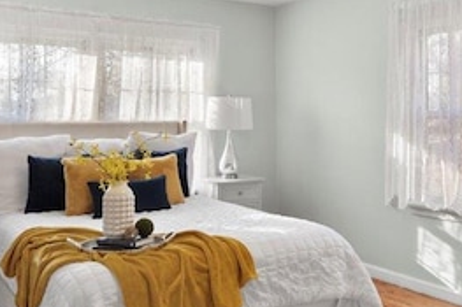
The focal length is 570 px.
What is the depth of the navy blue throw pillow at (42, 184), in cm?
387.5
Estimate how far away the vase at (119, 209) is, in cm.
302.3
